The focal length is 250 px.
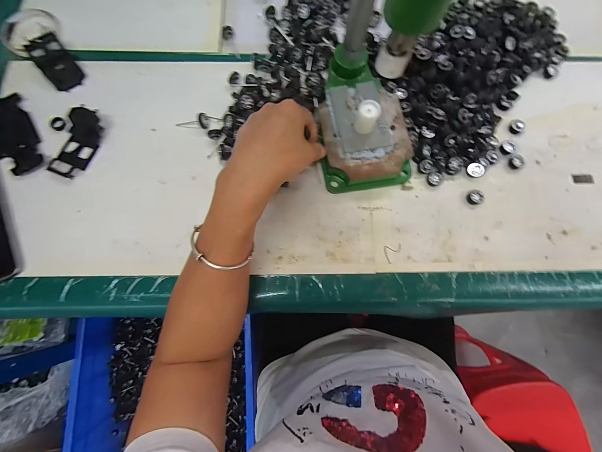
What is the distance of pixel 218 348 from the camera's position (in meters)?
0.258

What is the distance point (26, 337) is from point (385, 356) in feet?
2.659

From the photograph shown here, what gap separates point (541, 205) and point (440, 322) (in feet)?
1.056

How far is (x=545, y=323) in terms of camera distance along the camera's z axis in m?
1.078

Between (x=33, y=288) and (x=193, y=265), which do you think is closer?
(x=193, y=265)

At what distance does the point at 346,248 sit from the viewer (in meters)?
0.328

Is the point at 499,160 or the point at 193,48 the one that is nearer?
the point at 499,160

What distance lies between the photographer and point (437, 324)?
553mm

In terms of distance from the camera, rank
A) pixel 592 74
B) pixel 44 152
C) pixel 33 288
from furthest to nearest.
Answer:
1. pixel 592 74
2. pixel 44 152
3. pixel 33 288

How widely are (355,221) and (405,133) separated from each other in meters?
0.132

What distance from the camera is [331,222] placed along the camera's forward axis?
1.105ft

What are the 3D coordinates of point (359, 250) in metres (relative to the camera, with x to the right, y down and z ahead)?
(0.076, 0.031, 0.328)

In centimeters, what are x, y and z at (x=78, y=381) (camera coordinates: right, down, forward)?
(-61.0, 42.4, 69.8)

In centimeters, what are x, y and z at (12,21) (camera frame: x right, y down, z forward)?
(-44.4, -31.5, 39.3)

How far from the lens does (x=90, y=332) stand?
0.727 metres

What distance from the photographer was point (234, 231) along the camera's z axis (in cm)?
22.6

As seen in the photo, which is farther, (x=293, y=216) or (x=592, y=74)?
(x=592, y=74)

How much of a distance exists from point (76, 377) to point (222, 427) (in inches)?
28.66

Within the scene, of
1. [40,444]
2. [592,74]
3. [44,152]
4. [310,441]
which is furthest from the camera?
[40,444]

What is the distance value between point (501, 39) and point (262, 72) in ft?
1.135

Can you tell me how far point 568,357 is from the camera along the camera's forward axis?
3.340 feet

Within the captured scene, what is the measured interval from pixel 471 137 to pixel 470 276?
0.597 feet

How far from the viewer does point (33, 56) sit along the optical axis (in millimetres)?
360
